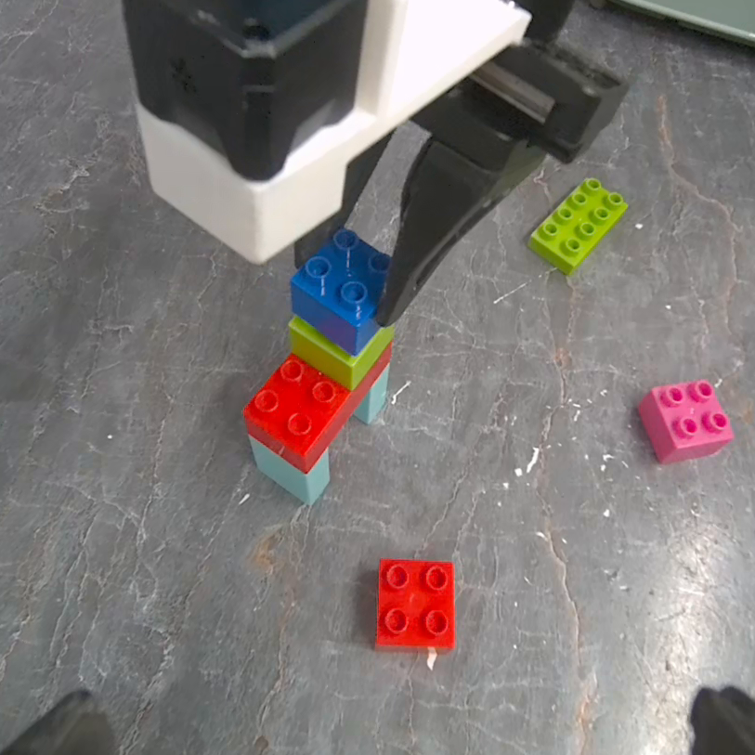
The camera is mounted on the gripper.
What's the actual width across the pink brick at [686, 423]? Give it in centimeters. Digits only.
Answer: 3.7
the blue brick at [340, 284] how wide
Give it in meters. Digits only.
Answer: 0.031
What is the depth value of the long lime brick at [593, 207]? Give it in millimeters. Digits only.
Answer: 383
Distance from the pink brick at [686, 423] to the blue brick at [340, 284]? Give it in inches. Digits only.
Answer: 7.4
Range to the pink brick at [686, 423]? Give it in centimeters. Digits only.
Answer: 30.4
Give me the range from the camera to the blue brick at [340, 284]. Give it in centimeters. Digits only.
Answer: 22.6
